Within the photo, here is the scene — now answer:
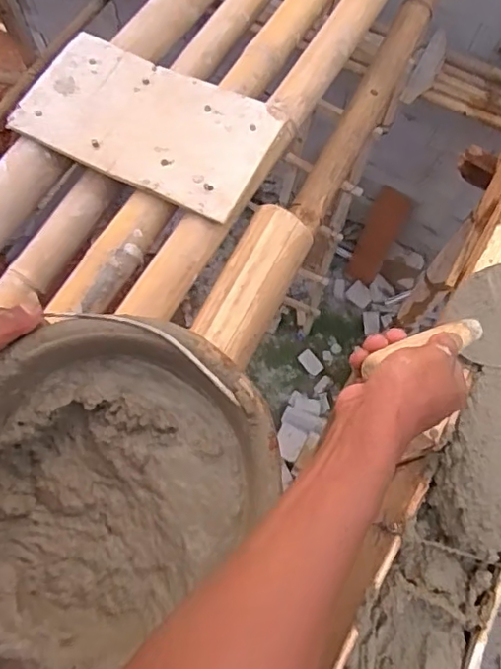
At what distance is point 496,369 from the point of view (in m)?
0.548

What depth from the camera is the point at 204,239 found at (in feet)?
2.211

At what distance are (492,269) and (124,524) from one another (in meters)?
0.401

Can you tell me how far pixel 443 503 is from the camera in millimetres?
552

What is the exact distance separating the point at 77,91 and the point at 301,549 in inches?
24.94

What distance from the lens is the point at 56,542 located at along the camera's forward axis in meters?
0.495

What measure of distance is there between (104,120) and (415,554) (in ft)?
1.958

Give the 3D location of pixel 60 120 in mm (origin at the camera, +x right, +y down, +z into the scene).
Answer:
(-234, -268, 717)

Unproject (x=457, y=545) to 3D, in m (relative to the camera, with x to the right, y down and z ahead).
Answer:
(0.191, 0.190, 0.559)

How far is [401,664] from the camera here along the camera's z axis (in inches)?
21.25

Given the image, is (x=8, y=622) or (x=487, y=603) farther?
(x=487, y=603)

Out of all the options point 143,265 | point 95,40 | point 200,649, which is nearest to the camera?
point 200,649

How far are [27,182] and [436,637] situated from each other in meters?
0.647

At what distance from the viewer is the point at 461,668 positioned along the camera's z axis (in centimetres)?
53.5

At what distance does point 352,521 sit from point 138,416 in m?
0.206

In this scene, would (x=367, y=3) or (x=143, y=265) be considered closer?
(x=143, y=265)

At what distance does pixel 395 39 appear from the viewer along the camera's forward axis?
957 millimetres

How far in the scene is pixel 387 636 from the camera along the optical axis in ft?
1.792

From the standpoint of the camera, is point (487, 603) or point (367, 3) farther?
point (367, 3)

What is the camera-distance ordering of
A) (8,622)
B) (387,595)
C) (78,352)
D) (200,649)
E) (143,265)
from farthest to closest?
(143,265)
(387,595)
(78,352)
(8,622)
(200,649)

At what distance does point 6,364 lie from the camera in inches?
17.72

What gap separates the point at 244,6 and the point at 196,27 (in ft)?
0.253

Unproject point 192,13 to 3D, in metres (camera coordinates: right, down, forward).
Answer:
(-0.084, -0.477, 0.837)
